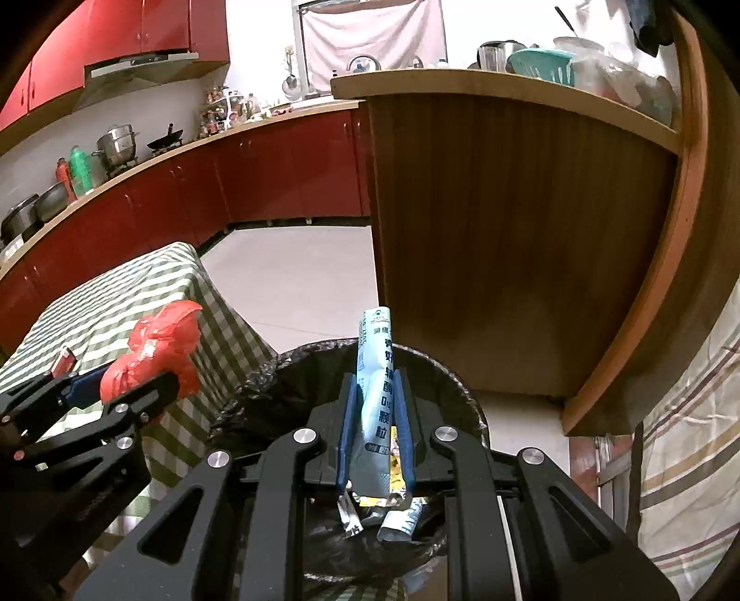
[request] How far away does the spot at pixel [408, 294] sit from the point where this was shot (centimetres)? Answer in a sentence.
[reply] The distance from the camera to the spot at pixel [408, 294] is 56.4 cm.
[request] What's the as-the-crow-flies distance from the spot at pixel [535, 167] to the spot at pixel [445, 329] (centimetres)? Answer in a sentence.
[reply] The 3D distance between the spot at pixel [535, 167] and the spot at pixel [445, 329] comes to 37.7 cm.
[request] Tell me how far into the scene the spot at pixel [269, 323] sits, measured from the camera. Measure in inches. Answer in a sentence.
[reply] The range from the camera to the spot at pixel [269, 323] is 43.9 in.
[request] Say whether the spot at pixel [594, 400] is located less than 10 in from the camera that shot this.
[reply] No.
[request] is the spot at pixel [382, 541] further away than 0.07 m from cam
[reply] Yes.
